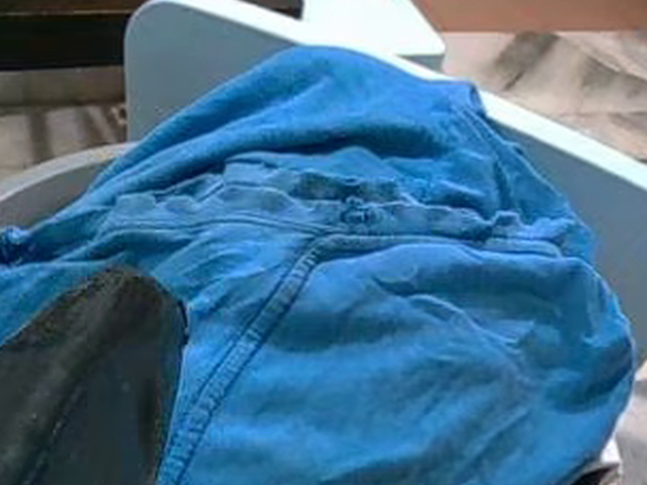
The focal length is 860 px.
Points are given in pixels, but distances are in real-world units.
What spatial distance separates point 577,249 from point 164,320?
0.31 metres

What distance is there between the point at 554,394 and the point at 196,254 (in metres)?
0.15

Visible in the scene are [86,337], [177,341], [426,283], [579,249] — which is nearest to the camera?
[86,337]

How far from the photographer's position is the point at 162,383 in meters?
0.10

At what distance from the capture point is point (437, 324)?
0.33 m

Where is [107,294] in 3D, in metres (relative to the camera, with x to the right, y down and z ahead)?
(-0.022, 0.006, 0.090)

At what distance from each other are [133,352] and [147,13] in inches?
19.04

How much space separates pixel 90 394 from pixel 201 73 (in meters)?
0.48

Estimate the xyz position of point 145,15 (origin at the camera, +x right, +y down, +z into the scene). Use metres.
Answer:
(-0.106, -0.135, 0.542)

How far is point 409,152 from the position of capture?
1.251 ft

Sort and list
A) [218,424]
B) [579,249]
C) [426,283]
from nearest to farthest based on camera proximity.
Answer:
[218,424], [426,283], [579,249]

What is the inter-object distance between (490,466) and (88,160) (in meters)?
0.28

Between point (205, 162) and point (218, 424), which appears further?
point (205, 162)

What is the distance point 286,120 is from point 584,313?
15.0cm

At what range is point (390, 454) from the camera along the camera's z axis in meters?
0.30

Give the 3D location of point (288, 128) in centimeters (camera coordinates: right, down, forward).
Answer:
(-1.4, -4.6, 36.7)

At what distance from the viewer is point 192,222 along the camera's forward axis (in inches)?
13.13

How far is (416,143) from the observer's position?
38.1cm

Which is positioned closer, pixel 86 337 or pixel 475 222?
pixel 86 337

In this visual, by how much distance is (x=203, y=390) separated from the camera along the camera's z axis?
0.967 feet

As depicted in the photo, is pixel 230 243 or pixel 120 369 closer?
pixel 120 369

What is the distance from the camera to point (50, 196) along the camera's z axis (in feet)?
1.55

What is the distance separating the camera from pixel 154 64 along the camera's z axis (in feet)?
1.81
